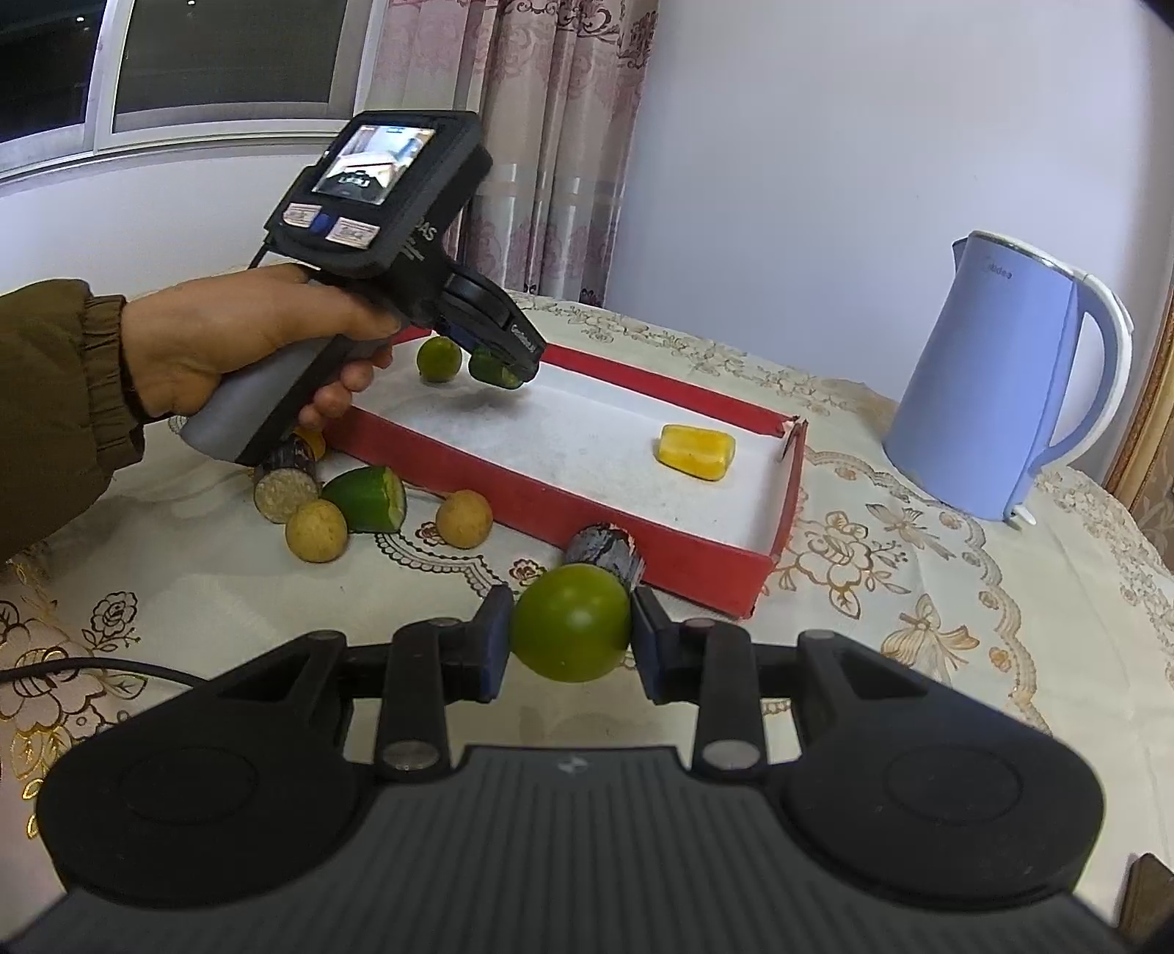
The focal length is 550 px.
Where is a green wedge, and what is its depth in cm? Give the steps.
Pixel: (371, 501)
Edges: (363, 467), (363, 533)
Apparent span = 533 - 467 = 66 px
Physical span ≈ 3.1 cm
Depth = focal length × physical span / apparent span = 550 × 3.1 / 66 = 25.8 cm
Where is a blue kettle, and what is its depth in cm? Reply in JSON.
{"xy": [1002, 381], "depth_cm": 33.4}
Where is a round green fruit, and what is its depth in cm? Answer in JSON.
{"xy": [571, 622], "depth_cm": 12.4}
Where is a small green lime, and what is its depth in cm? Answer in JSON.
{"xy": [439, 358], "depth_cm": 39.4}
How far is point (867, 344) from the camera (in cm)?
98.4
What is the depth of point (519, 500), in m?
0.252
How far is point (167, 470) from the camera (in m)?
0.258
